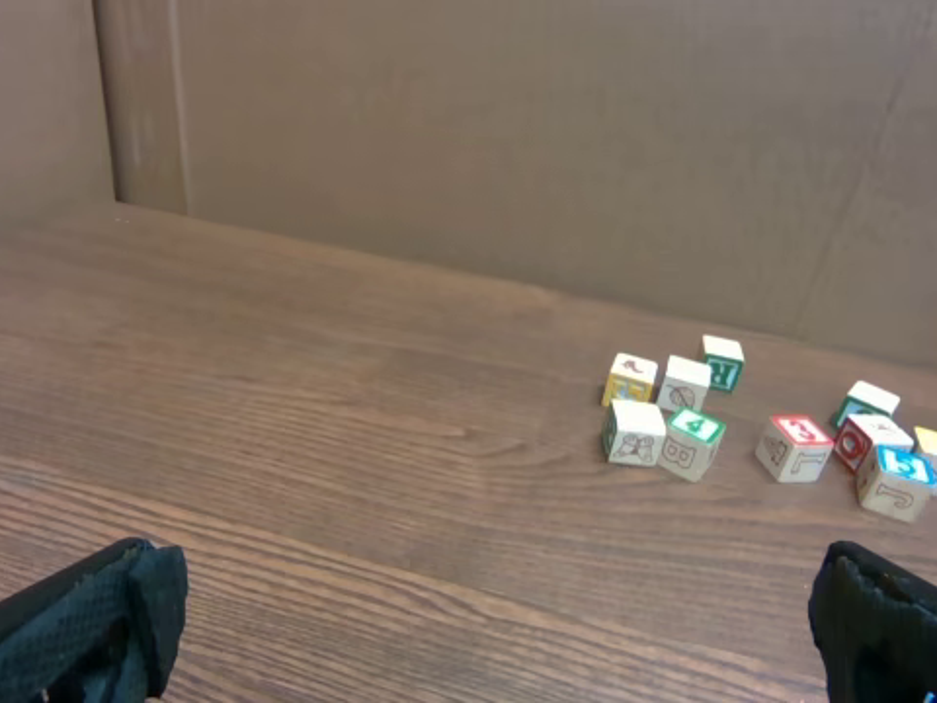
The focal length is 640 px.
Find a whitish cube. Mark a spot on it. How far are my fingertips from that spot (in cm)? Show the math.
Where the fingertips would meet: pixel (467, 577), depth ≈ 9.5 cm
Whitish cube: pixel (895, 481), depth ≈ 37.7 cm
Forward = object depth - fingertip depth = 37.7 - 9.5 = 28.2 cm
Right of the fingertips ≈ 25.3 cm
Down from the fingertips ≈ 4.3 cm
Total distance = sqrt(forward^2 + right^2 + down^2) = sqrt(28.2^2 + 25.3^2 + 4.3^2) = 38.1 cm
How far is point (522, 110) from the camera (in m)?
0.576
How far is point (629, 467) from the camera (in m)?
0.398
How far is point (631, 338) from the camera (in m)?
0.555
